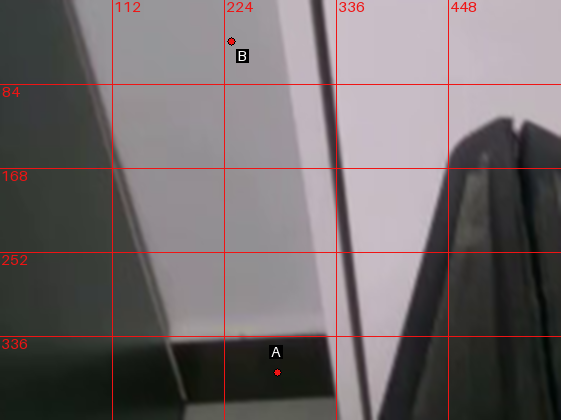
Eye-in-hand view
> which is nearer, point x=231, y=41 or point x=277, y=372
point x=231, y=41
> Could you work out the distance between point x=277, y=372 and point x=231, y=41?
285 mm
